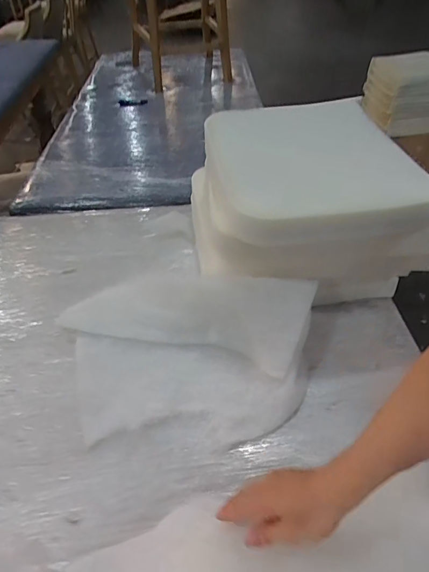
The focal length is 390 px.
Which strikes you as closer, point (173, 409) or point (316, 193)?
point (173, 409)

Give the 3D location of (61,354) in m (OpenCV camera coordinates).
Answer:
(-0.319, 0.142, 0.815)

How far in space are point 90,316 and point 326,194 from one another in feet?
2.523

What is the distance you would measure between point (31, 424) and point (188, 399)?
0.932 ft

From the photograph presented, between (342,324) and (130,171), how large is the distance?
0.818 m

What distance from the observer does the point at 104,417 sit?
69.8cm

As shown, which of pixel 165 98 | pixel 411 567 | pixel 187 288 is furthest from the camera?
pixel 165 98

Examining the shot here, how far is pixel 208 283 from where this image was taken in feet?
2.483

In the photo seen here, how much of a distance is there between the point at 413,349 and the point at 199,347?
435mm

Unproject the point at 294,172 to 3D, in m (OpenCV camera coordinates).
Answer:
(0.230, -0.325, 1.116)

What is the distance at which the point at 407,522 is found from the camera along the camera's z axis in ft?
1.675

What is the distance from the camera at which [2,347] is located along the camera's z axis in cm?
83.6

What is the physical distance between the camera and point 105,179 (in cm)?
129.5

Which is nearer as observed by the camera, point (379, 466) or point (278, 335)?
point (379, 466)

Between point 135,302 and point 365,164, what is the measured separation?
715mm

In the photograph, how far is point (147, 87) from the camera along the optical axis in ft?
7.018

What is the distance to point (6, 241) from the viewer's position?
3.592 ft

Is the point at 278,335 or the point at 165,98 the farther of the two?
the point at 165,98

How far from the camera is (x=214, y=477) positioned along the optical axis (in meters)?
0.634

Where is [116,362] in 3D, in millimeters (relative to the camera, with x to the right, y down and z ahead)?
(-193, 149, 768)

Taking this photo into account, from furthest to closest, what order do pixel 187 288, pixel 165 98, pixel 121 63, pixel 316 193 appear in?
1. pixel 121 63
2. pixel 165 98
3. pixel 316 193
4. pixel 187 288

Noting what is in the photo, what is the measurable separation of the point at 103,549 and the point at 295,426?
354 millimetres

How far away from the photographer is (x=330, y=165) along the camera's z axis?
105.7 cm
